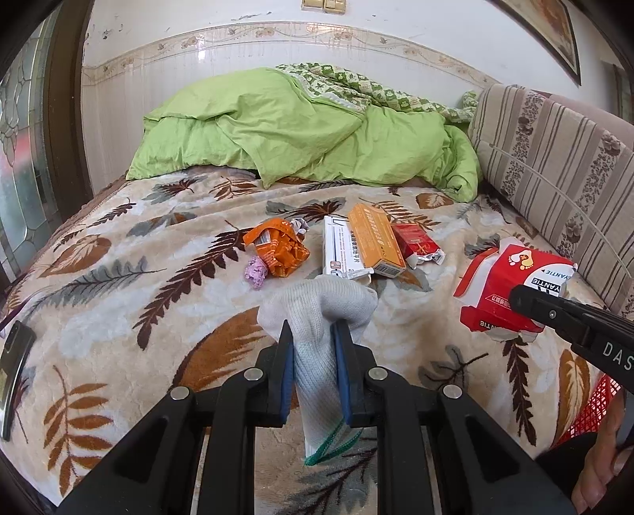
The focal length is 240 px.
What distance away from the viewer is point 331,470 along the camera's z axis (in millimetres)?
113

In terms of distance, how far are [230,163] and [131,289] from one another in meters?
0.418

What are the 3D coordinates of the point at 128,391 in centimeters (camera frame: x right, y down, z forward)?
(-14.9, 10.2, 13.1)

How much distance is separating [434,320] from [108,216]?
0.624 metres

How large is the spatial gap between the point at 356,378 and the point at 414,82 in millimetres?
1144

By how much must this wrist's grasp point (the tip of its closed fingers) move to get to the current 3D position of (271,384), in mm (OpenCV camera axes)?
(-15, 6, -56)

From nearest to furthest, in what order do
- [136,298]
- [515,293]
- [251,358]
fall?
[515,293], [251,358], [136,298]

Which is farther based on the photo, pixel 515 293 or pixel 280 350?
pixel 515 293

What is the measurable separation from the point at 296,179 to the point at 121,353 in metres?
0.525

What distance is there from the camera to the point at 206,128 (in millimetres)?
506

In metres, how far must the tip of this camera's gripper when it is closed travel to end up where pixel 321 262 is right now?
0.183

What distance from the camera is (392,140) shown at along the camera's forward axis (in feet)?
1.978

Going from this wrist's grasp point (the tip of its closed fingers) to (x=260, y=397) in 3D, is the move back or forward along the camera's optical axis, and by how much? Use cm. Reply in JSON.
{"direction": "back", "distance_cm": 6.1}

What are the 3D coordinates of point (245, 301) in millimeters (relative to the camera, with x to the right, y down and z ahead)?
(-72, 38, 238)

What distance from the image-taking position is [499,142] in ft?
1.665

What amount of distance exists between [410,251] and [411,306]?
98mm

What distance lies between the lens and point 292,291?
4.56 inches

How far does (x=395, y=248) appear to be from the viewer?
291 mm

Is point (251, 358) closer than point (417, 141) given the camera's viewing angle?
Yes

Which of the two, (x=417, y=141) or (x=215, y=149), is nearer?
(x=215, y=149)

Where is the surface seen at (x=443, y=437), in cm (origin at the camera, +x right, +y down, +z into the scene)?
(3.7, 5.0, 5.0)

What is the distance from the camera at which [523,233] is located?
0.464 metres

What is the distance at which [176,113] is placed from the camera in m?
0.509

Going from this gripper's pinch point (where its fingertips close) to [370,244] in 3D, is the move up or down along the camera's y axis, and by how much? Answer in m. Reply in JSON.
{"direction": "up", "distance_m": 0.057}

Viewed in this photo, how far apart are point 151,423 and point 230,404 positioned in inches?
1.04

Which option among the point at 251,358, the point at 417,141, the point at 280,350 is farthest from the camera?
the point at 417,141

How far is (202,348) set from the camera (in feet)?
0.599
